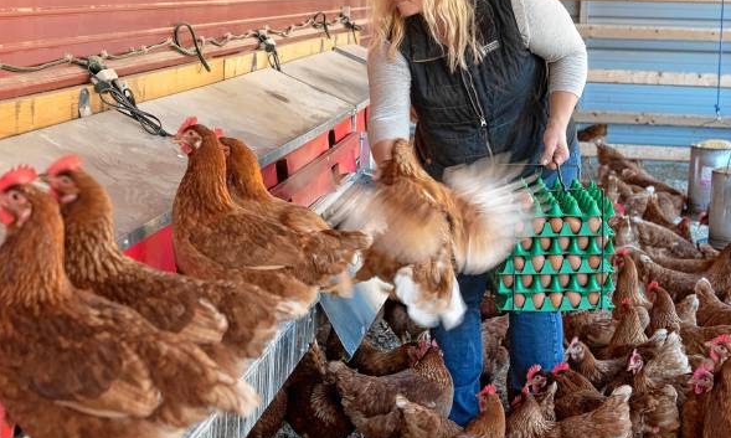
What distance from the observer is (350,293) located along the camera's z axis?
10.5 feet

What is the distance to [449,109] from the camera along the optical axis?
3.83 meters

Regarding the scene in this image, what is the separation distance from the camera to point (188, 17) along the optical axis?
462 cm

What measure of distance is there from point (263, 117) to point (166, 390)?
9.47ft

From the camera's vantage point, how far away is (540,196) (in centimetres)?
354

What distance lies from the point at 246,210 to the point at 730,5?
12.8m

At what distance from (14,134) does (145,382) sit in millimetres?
1488

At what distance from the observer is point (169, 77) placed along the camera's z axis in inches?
165

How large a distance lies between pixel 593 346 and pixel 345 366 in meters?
1.74

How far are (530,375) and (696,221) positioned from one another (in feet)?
20.9

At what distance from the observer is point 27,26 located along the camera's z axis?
10.3ft

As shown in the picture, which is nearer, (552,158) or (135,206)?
(135,206)

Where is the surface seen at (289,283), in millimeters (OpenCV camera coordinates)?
(-204, 174, 2714)

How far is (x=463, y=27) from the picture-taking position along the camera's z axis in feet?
11.8

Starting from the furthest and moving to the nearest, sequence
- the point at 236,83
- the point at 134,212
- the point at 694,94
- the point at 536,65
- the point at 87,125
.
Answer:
the point at 694,94, the point at 236,83, the point at 536,65, the point at 87,125, the point at 134,212

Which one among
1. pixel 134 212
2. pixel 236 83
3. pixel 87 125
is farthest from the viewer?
pixel 236 83

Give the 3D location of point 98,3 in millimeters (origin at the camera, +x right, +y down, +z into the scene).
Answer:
(-967, -784, 3635)

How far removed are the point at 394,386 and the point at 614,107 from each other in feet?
35.5

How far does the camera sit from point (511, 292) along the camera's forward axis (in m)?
3.55

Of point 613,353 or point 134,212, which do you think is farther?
point 613,353

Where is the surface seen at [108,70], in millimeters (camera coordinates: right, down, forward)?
(-902, -524, 3527)

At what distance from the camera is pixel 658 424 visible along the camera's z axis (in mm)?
4557

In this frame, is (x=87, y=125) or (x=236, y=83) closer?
(x=87, y=125)
